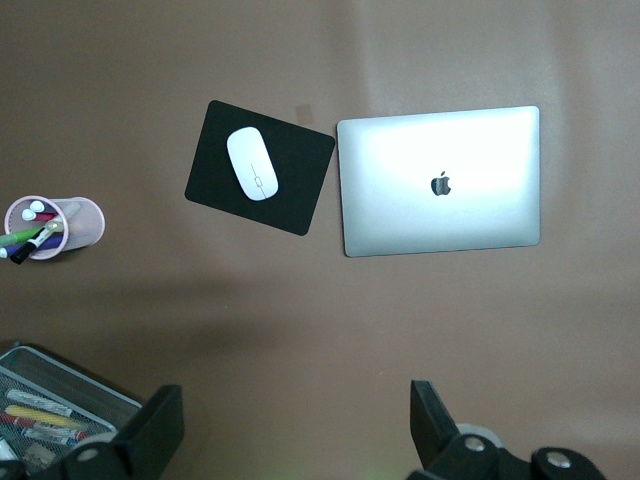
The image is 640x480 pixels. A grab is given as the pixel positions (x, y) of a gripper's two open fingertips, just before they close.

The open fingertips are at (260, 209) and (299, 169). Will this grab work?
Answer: No

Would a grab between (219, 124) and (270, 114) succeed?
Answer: No

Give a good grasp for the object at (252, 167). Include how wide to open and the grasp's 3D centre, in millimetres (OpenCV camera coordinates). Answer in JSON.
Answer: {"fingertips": [[231, 173], [276, 156]], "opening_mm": 75, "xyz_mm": [-107, -123, 599]}

